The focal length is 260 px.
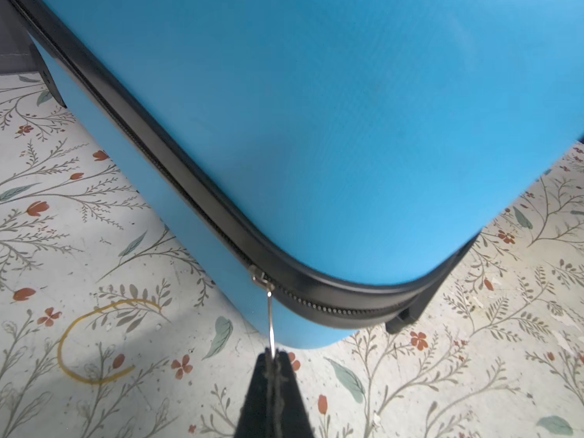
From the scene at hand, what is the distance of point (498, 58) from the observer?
5.2cm

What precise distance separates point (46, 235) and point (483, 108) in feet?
0.886

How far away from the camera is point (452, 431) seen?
0.579 ft

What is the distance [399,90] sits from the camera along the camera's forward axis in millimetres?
53

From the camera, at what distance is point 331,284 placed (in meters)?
0.095

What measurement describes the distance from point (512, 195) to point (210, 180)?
0.098m

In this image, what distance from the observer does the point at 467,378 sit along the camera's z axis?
0.656 ft

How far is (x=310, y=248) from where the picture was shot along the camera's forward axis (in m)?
0.088

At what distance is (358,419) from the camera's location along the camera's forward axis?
0.168 m

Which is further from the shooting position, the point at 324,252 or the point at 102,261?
the point at 102,261

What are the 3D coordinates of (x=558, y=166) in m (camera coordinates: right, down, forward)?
(0.406, -0.075, 0.435)

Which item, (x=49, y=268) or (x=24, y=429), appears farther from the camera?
(x=49, y=268)

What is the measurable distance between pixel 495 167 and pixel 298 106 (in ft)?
0.165

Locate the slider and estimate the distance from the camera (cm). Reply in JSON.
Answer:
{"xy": [260, 277], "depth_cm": 10.7}

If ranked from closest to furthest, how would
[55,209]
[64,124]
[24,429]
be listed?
[24,429] → [55,209] → [64,124]

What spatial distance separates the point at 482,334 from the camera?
22.5cm

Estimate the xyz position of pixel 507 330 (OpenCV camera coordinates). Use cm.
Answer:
(17.8, 8.7, 23.3)

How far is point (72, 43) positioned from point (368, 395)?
248 millimetres
